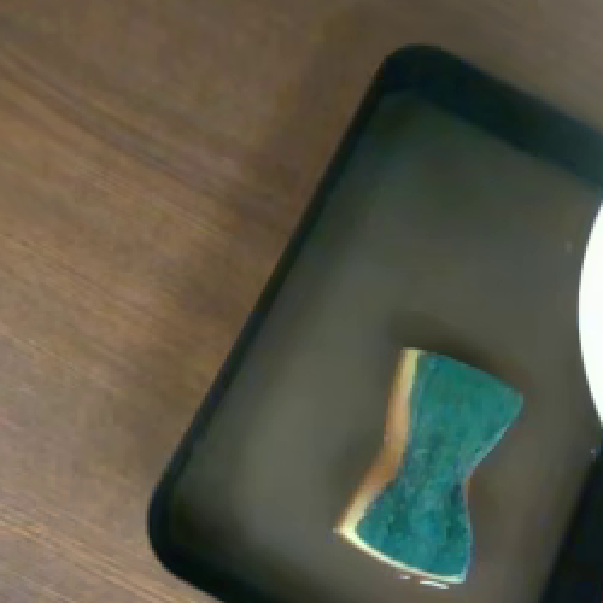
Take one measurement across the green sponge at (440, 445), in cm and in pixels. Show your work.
Physical span: about 9.2 cm
Endpoints: (395, 565), (471, 367)
Apparent span = sqrt((471 - 395)^2 + (565 - 367)^2) = 212 px
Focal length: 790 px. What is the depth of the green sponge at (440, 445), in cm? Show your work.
Distance from the camera = focal length * physical span / apparent span = 790 * 9.2 / 212 = 34.3 cm
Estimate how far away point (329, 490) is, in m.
0.36
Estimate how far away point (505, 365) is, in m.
0.39
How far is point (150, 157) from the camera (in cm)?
40.6
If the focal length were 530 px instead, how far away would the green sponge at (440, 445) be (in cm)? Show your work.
Distance from the camera = focal length * physical span / apparent span = 530 * 9.2 / 212 = 23.0 cm
